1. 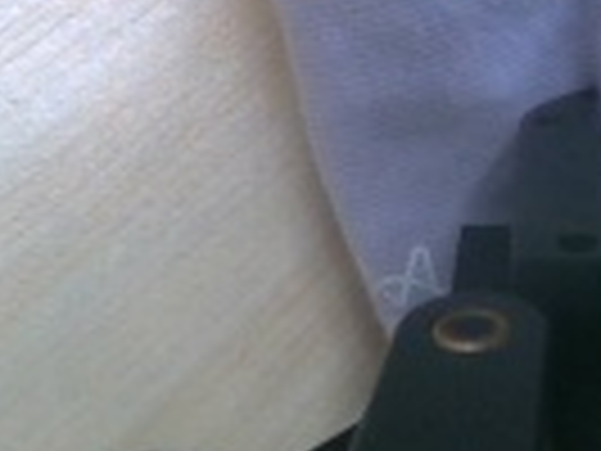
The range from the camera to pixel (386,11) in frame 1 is 8.5 cm.
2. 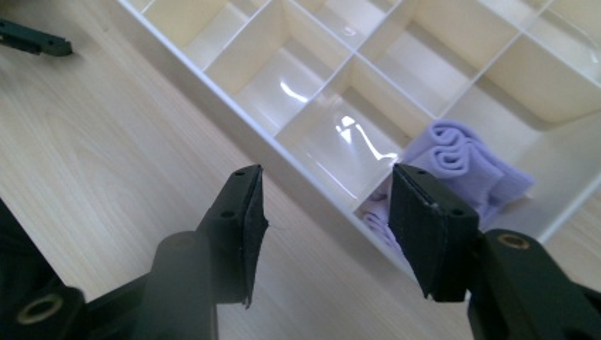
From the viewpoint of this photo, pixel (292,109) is 21.5 cm away.
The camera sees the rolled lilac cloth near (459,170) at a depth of 13.6 cm.
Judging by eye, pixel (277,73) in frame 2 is 22.0 cm from the camera.
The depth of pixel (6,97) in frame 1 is 12.3 cm.
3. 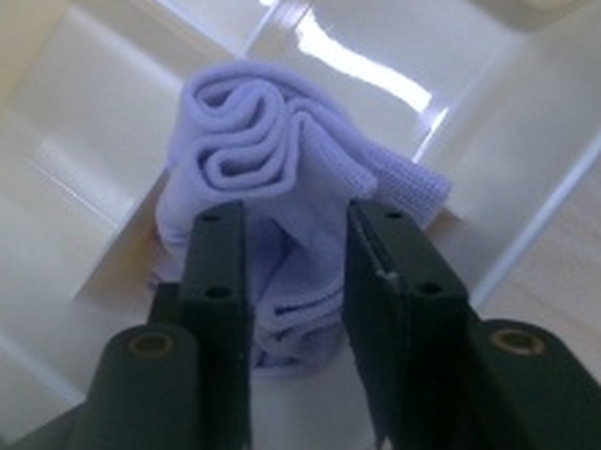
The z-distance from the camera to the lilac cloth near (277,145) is 9.6 cm.
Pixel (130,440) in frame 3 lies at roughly 5.4 cm from the camera.
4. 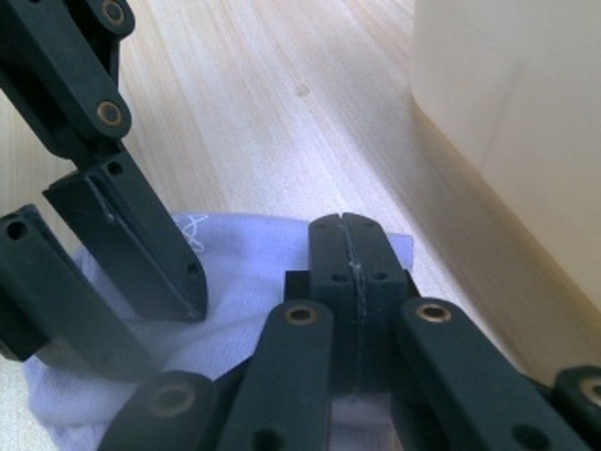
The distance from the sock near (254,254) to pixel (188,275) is 1.6 cm.
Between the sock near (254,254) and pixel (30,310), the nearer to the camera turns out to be pixel (30,310).
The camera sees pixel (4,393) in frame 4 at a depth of 11.2 cm.
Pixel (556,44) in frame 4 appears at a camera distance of 7.6 cm.
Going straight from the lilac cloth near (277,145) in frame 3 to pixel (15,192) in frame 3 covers 10.0 cm.
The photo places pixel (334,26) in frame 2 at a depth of 21.9 cm.
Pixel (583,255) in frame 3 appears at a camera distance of 18.2 cm.
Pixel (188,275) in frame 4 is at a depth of 9.3 cm.
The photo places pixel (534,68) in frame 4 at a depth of 8.4 cm.
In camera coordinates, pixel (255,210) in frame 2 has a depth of 8.5 cm.
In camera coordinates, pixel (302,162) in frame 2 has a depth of 21.0 cm.
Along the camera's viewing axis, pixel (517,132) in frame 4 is 9.8 cm out.
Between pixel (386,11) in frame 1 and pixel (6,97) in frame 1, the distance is 5.6 cm.
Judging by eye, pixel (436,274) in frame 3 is 7.9 cm from the camera.
